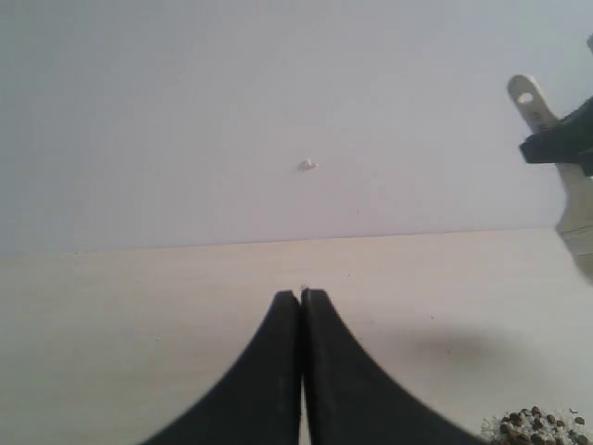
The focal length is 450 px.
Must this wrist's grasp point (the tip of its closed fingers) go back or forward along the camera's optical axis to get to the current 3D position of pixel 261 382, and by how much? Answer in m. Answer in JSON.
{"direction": "back", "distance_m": 0.044}

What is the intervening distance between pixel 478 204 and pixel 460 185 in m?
0.051

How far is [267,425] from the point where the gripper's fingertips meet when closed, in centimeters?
5.8

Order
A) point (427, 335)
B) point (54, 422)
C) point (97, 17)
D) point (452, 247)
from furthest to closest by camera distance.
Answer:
point (452, 247) > point (97, 17) > point (427, 335) > point (54, 422)

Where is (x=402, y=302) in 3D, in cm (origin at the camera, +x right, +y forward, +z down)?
(13.3, 56.2, 12.4)

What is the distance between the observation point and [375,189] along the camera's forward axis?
0.715m

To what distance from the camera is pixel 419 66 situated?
0.646m

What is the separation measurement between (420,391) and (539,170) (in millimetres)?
491

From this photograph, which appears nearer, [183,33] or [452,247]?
[183,33]

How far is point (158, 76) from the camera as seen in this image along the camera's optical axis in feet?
1.942

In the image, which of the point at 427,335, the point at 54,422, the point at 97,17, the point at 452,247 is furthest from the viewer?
the point at 452,247

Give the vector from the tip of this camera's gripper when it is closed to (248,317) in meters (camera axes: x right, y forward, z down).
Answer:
(-0.054, 0.405, 0.101)

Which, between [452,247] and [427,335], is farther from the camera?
[452,247]

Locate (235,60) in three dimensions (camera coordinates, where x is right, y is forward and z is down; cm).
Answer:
(-7.7, 60.0, -18.5)

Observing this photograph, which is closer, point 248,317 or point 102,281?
point 248,317

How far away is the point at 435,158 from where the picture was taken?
711mm

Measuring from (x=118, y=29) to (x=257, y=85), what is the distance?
182mm

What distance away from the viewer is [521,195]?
0.766 m

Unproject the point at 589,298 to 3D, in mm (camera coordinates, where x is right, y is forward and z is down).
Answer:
(375, 586, 122)

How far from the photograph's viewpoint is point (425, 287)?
0.597 meters

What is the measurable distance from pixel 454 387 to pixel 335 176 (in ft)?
1.147

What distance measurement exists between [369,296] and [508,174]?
0.346 m

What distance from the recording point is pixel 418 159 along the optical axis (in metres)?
0.707

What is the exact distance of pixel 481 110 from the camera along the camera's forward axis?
691mm

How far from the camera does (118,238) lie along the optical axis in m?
0.672

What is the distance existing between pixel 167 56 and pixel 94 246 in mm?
295

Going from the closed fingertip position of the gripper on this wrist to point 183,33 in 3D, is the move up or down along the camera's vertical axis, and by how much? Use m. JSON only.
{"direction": "up", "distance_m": 0.243}
